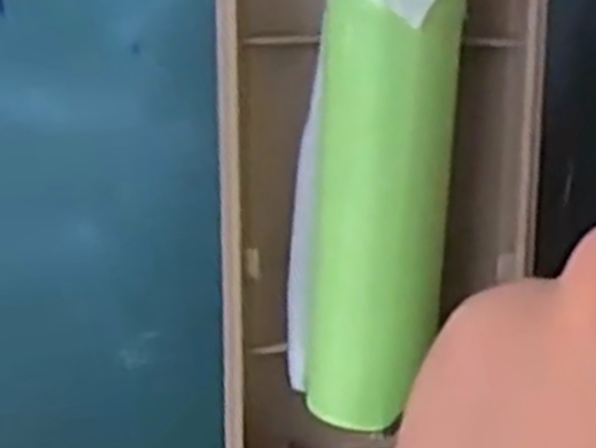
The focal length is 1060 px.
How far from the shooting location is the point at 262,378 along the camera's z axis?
12.2 cm

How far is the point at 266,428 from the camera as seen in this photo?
12.4 cm

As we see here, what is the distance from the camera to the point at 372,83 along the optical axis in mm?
110

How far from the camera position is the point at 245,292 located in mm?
118
